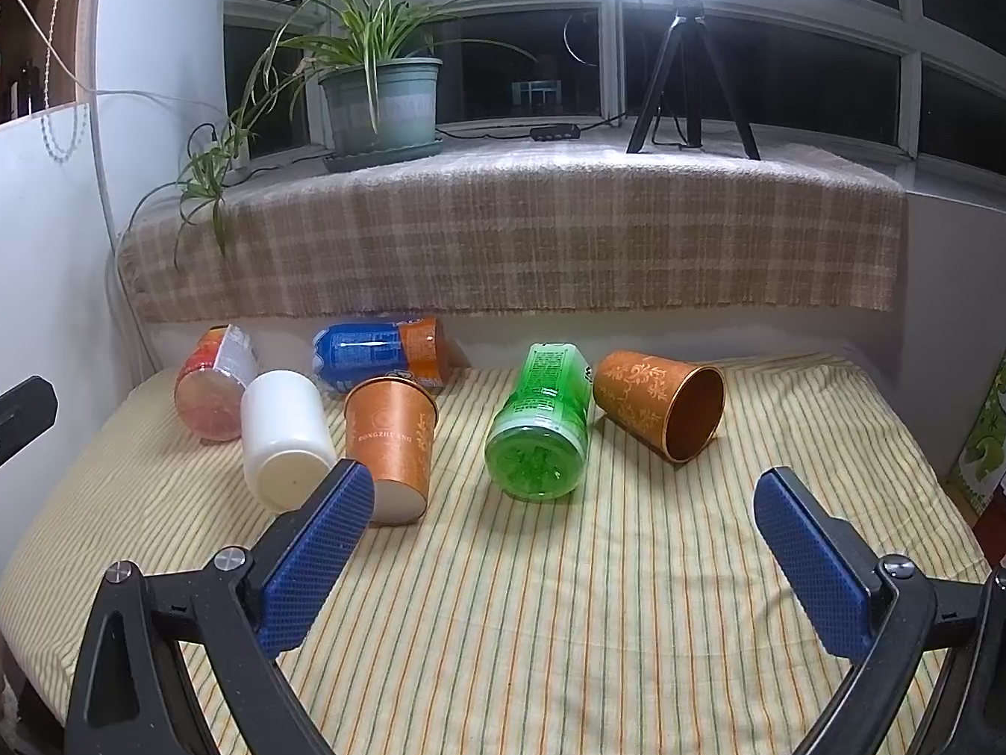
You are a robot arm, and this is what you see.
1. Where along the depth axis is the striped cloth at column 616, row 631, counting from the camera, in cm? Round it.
21
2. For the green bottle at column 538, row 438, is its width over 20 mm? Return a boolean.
True
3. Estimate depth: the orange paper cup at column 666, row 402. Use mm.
295
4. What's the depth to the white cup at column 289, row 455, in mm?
249
